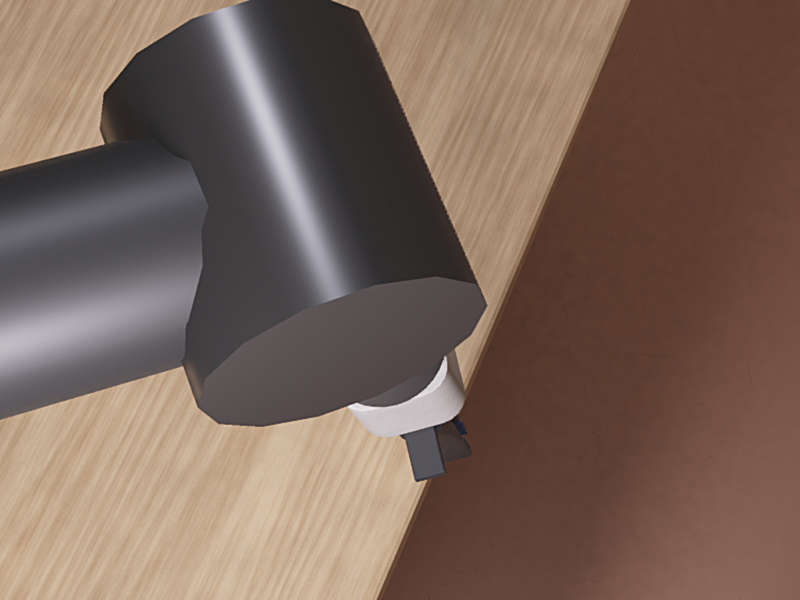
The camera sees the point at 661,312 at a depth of 172.9 cm.
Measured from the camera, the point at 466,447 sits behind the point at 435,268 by 31.5 cm.
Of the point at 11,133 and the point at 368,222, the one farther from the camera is the point at 11,133.
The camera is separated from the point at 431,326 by 54.1 cm.
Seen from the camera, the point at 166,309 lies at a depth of 51.3 cm.
